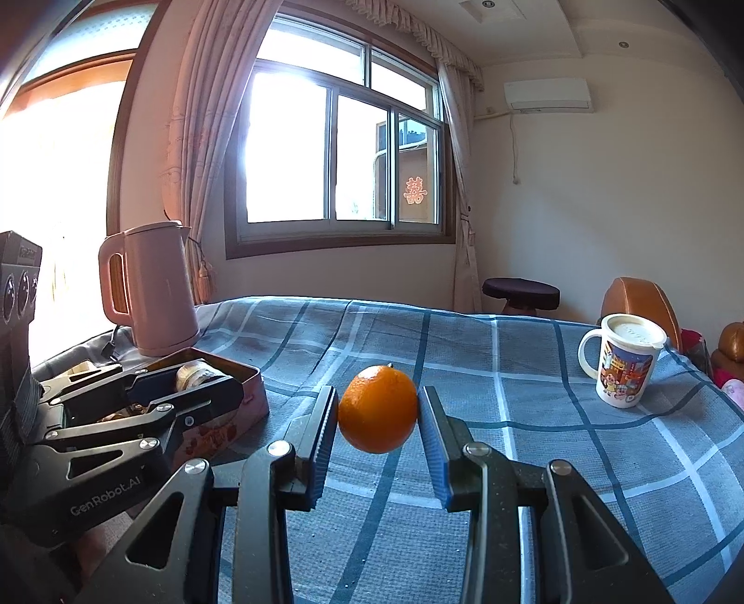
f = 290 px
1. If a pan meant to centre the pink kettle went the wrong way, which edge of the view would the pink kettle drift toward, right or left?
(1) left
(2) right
1
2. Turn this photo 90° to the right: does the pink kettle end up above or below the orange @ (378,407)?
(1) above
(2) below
1
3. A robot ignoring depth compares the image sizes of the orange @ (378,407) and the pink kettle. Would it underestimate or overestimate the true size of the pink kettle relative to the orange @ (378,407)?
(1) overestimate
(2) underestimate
2
